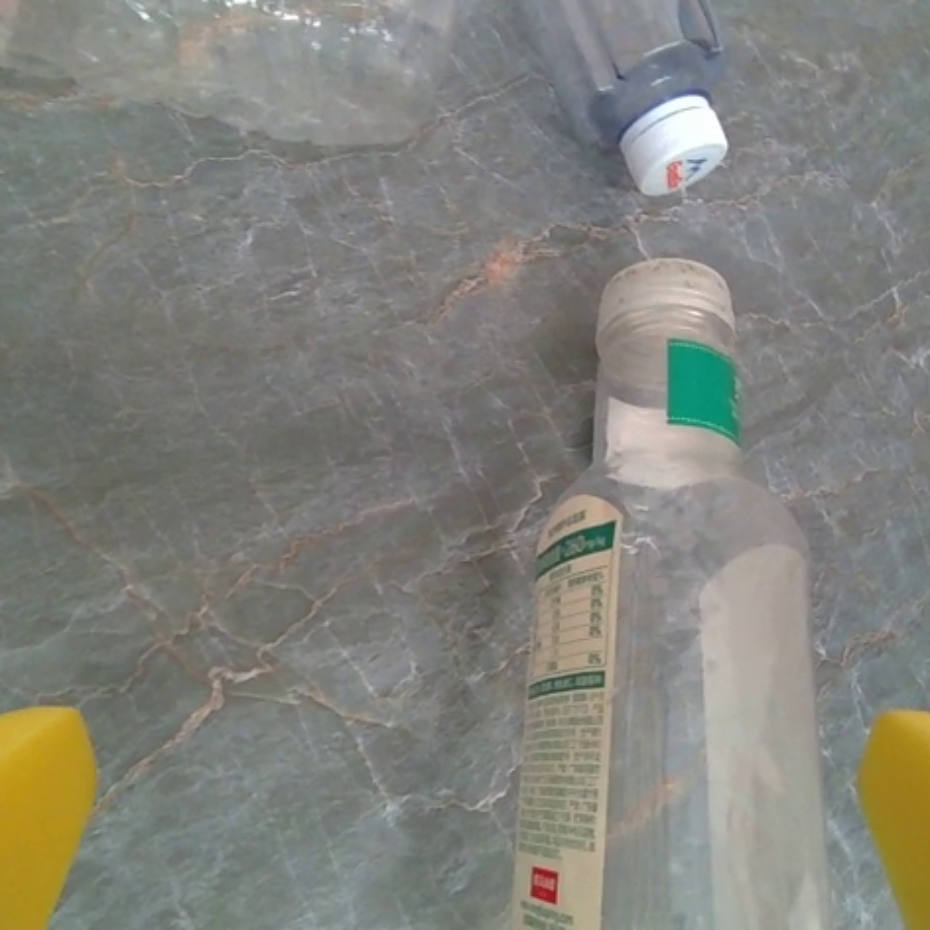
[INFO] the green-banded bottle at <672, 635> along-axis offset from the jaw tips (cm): 6.8
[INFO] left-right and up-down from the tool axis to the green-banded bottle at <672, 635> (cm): 4.3 to the right / 3.7 down
